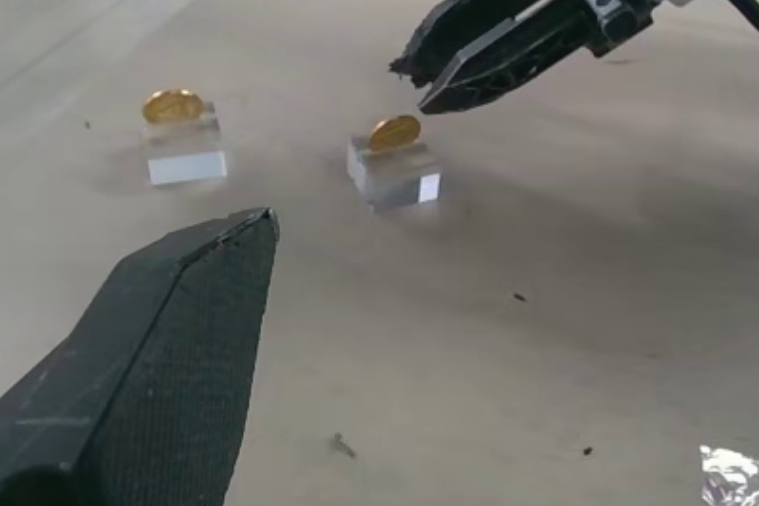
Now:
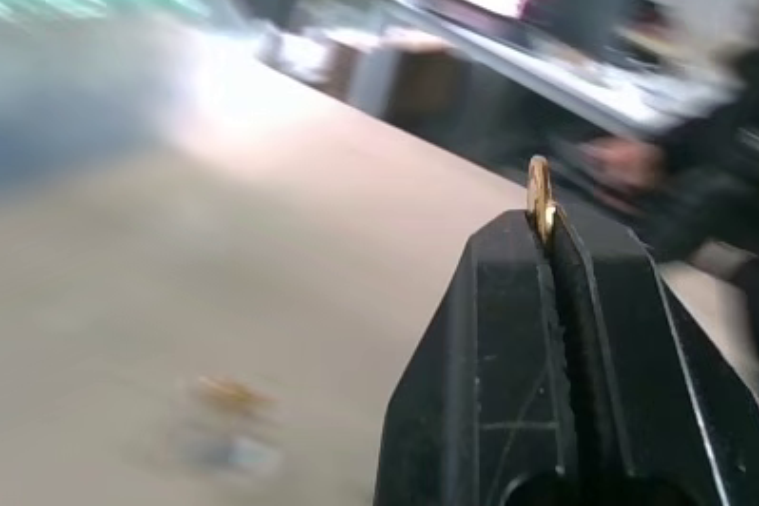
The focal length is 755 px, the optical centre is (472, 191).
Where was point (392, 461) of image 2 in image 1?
on the gripper
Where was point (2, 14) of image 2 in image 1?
out of view
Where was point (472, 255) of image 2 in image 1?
on the gripper
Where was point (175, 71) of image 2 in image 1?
out of view
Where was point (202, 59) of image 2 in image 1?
out of view
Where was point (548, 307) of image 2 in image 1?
on the gripper
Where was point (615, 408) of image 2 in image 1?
on the gripper
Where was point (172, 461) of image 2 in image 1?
[132, 181]
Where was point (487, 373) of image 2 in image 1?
on the gripper
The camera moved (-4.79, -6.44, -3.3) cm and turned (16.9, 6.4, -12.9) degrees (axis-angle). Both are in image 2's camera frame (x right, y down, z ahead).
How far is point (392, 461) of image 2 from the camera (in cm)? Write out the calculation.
In image 1: it moves with the camera, so can't triangulate
Depth by eye ≈ 6.0 cm
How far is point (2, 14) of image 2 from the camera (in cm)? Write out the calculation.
In image 1: out of view, so can't triangulate
Depth by eye ≈ 39.4 cm
